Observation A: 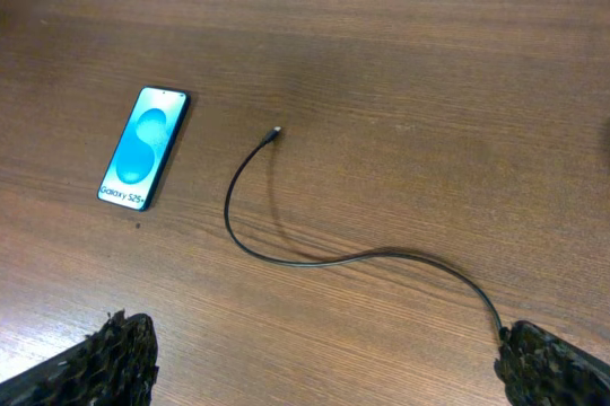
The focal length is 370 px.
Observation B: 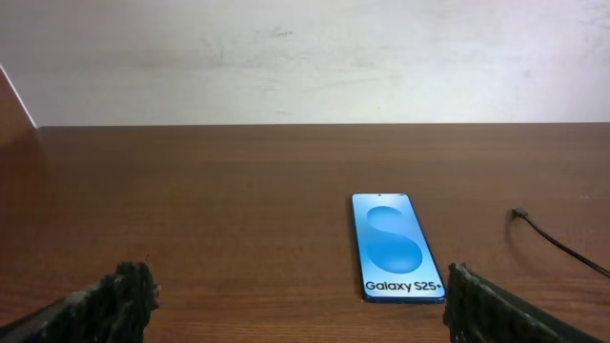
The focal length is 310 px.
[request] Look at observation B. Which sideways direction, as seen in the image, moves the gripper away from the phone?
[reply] Left.
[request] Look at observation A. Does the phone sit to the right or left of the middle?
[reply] Left.
